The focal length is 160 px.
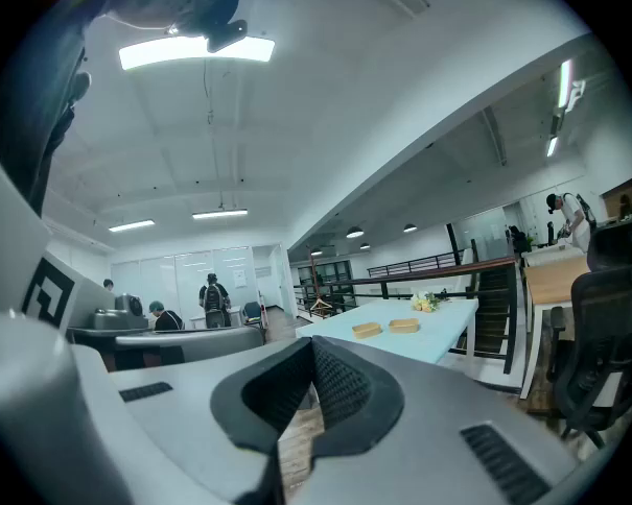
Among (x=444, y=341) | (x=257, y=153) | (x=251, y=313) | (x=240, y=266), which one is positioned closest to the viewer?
(x=444, y=341)

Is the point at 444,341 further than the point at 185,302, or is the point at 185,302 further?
the point at 185,302

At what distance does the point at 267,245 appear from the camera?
4707 millimetres

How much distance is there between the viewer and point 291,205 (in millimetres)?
4073

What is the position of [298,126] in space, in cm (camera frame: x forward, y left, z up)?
(244.2, 31.0, 227.9)

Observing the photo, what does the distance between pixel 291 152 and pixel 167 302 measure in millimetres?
4794

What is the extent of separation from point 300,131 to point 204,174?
227.8 centimetres

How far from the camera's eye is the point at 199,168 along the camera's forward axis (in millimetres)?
2697

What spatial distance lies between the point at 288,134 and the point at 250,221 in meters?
2.731

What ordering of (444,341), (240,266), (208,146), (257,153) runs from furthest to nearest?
(240,266) > (257,153) > (208,146) > (444,341)

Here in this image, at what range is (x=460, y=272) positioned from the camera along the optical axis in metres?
1.000

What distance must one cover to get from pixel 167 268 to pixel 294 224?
3683mm

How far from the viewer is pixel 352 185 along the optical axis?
6.442 ft

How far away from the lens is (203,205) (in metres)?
3.727

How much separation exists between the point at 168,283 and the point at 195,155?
3251 millimetres

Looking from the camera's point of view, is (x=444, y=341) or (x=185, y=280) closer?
(x=444, y=341)

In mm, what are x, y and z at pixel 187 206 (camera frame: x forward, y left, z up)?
(3564, 3518, 1317)

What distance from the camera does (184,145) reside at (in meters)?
2.057

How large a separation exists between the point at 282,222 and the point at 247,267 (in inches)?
69.12

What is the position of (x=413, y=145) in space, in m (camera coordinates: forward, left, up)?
(1.186, -0.897, 0.998)

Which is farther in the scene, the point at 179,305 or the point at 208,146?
the point at 179,305

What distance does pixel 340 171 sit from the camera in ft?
7.088

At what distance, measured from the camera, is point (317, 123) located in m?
2.439
